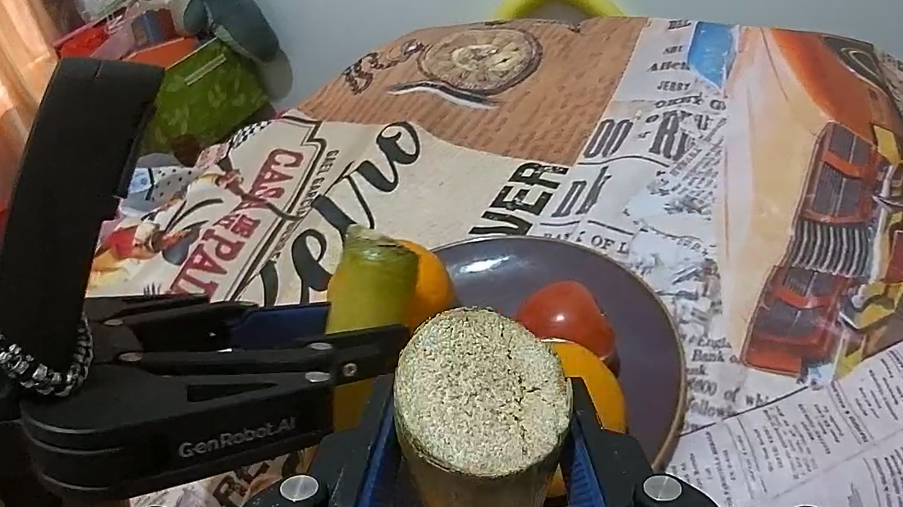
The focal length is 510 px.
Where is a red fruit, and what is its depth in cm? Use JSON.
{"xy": [564, 308], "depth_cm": 22.3}
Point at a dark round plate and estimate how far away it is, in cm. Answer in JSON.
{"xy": [496, 271], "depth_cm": 29.9}
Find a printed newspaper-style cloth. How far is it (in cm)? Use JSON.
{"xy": [860, 376], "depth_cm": 20.0}
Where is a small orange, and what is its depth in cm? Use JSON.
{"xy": [582, 361], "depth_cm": 18.8}
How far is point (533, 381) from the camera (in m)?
0.109
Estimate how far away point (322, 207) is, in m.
0.386
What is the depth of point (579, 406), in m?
0.112
